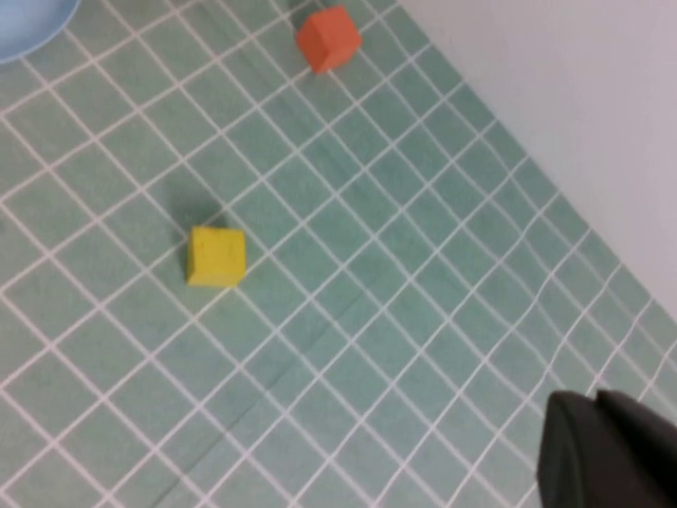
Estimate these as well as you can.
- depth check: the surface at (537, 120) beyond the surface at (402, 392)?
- yes
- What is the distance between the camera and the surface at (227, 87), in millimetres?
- 536 millimetres
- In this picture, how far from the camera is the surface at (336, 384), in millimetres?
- 504 millimetres
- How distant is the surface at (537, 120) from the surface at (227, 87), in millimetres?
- 295 millimetres
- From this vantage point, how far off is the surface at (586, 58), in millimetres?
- 540 millimetres
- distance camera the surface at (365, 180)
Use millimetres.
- 565 millimetres
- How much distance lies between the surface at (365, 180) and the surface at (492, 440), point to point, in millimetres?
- 249 millimetres
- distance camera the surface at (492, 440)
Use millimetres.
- 545 millimetres
